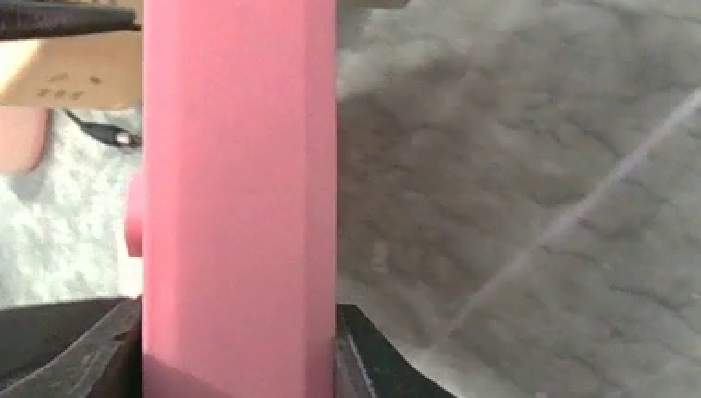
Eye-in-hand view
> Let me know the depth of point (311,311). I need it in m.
It's 0.121 m away.
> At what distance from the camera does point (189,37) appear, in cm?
Looks like 12.2 cm.
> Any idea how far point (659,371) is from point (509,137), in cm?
Roughly 5.6 cm.
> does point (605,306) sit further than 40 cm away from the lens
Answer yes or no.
no
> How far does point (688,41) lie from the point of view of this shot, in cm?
Point (688,41) sits about 14.7 cm away.
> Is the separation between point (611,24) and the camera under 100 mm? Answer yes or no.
no
